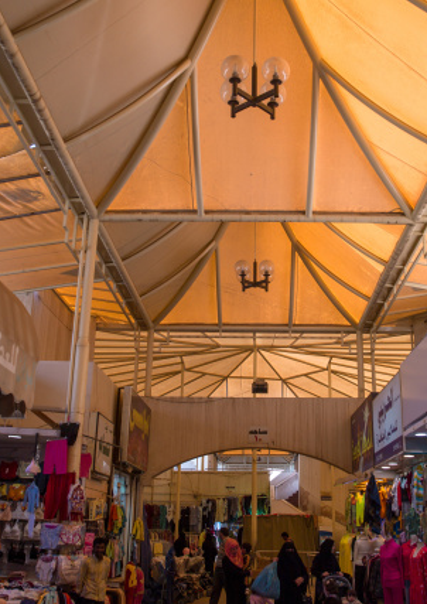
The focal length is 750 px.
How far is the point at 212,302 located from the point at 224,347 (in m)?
3.36

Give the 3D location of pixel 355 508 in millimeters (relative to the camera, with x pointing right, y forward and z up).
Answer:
(3213, 17173, -4634)

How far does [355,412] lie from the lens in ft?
60.5

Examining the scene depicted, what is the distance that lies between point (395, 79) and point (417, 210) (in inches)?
118

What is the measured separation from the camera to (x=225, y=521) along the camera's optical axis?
29169mm

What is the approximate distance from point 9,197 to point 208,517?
19.0 meters

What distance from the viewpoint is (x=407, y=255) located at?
569 inches

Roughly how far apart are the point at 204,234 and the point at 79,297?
4.90 metres

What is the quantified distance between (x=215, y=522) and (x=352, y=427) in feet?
37.8

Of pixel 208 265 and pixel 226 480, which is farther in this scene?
pixel 226 480

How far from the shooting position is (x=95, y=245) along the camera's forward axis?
1320 centimetres

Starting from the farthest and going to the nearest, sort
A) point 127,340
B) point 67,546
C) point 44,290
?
point 127,340
point 44,290
point 67,546

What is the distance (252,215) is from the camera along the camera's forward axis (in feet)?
45.0

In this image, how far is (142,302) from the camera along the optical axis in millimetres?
18798

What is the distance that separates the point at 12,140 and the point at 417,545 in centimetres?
789

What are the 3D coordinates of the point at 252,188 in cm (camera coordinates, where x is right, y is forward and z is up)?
(70, 1335, 203)

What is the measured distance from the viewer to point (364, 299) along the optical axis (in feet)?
59.5

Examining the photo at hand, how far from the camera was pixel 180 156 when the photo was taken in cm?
1279

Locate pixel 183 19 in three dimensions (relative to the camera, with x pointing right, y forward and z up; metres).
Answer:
(-0.42, 10.13, 3.88)

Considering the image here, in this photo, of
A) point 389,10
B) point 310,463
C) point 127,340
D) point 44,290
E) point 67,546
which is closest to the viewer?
point 389,10

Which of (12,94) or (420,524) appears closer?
(12,94)

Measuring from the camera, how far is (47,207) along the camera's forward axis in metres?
12.6

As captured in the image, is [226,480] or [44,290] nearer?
[44,290]
